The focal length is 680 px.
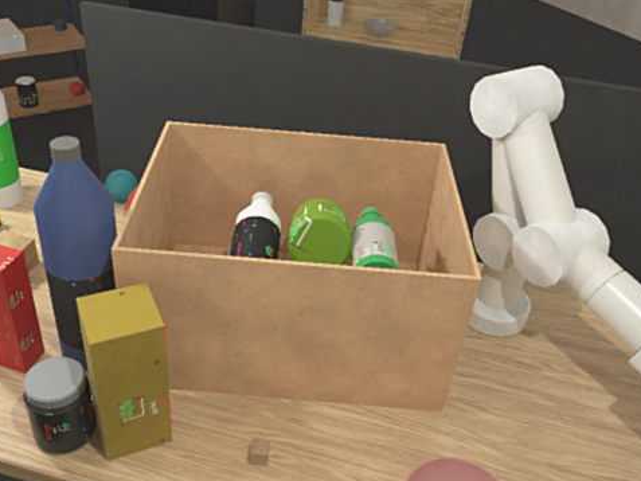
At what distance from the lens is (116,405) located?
0.716 metres

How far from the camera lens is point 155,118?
1.505 m

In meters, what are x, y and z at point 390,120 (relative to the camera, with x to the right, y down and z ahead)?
(0.142, -0.245, 1.381)

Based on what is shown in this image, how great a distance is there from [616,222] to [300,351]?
879mm

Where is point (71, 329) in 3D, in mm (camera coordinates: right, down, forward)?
(-305, 110, 820)

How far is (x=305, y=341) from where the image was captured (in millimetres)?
798

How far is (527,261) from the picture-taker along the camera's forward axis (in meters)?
0.842

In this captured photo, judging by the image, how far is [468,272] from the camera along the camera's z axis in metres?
0.774

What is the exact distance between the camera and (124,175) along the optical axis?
113.8cm

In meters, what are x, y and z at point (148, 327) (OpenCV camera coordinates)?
(-0.173, 0.087, 0.676)

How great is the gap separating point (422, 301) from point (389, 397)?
163mm

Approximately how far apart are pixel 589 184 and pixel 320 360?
80.9 cm

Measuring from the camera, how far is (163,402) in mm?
746

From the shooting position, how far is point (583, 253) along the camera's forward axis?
0.809m

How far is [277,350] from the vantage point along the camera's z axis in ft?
2.649
